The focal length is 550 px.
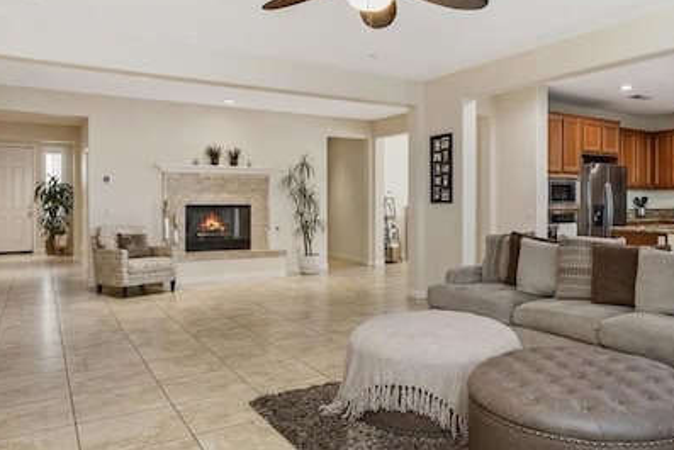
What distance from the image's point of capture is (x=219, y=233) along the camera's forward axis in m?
9.01

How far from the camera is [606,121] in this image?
7.43m

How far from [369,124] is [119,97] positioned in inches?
156

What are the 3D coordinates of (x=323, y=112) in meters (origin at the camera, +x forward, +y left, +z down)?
(9.19, 0.19, -1.84)

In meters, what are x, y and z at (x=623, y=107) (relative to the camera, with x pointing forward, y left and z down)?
(7.71, -4.21, -1.72)

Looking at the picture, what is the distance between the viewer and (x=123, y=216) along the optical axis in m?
8.22

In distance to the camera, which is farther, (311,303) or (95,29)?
(311,303)

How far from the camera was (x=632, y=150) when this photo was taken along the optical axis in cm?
811

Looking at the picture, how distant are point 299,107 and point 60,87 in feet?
10.4

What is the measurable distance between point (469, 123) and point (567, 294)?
2.82m

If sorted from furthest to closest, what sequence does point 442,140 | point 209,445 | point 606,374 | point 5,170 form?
point 5,170 → point 442,140 → point 209,445 → point 606,374

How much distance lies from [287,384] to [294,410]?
19.1 inches

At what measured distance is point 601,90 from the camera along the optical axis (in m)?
6.64

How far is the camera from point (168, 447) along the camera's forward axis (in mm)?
2682

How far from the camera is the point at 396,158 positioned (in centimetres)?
1117

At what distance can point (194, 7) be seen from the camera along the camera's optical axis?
4.28 meters

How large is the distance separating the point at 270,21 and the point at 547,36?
2.34 m

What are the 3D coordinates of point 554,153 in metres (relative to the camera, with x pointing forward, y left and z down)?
(6.86, -2.80, -0.92)

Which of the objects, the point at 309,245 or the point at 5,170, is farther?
the point at 5,170

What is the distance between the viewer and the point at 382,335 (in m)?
2.81

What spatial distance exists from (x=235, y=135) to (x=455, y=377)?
7.09 metres

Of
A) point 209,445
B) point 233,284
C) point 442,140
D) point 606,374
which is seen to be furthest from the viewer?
point 233,284

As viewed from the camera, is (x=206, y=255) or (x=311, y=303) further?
(x=206, y=255)
